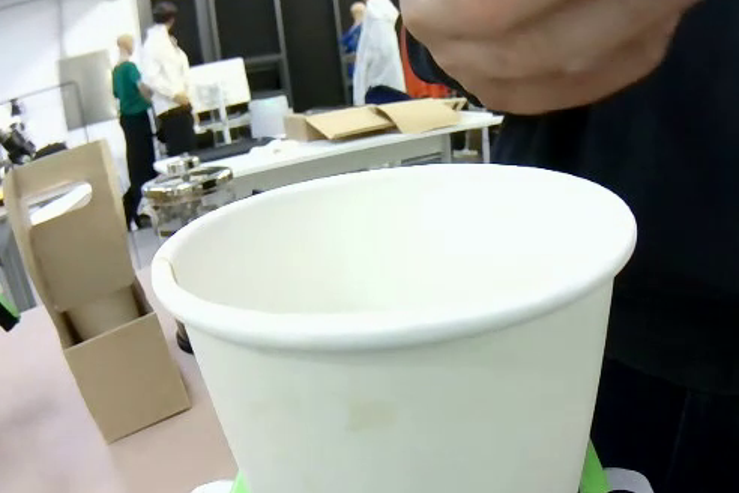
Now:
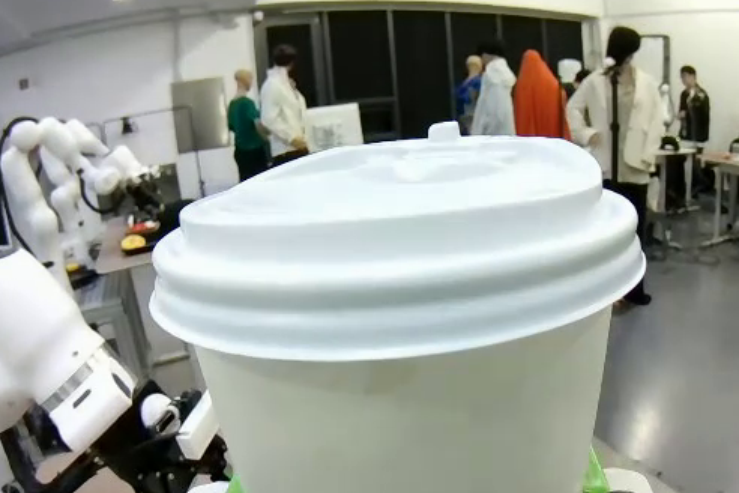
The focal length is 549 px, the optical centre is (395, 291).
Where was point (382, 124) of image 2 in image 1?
[270, 81]
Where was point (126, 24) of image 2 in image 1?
[9, 5]
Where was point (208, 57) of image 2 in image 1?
[92, 31]
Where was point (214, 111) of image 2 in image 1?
[101, 85]
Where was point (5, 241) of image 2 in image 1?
out of view
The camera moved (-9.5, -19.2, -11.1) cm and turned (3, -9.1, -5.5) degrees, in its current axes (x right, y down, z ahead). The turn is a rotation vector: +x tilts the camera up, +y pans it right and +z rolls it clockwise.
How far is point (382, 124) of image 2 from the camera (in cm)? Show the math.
Same point in image 1: (270, 81)
Lens distortion: too large to triangulate
Depth ≈ 635.9 cm
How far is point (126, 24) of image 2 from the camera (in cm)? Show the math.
Same point in image 1: (9, 5)
Lens distortion: too large to triangulate
Depth ≈ 489.4 cm
